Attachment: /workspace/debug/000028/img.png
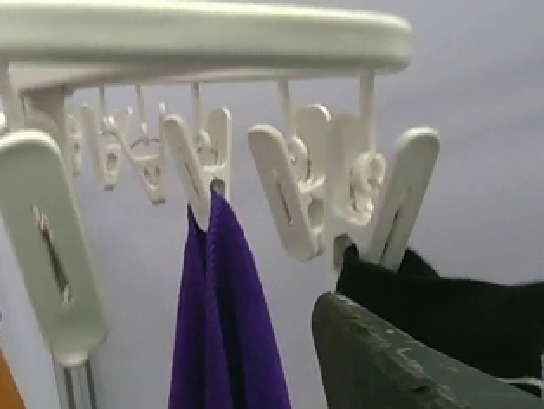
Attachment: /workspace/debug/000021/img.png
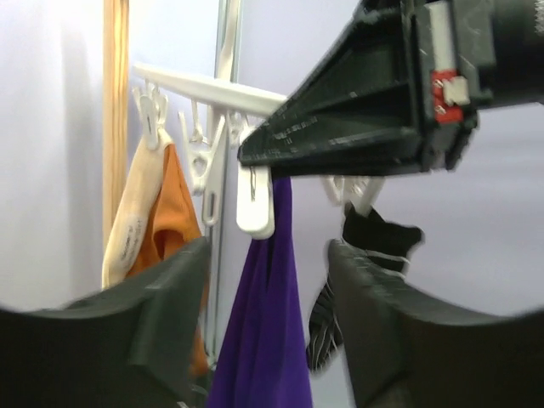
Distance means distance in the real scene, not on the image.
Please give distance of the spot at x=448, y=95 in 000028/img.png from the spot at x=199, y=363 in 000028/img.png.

30.2cm.

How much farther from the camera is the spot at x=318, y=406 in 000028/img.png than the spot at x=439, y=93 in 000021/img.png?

43.7cm.

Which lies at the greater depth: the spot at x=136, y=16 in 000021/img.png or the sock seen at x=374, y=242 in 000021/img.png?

The spot at x=136, y=16 in 000021/img.png.

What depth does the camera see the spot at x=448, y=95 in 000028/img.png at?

49.4cm.

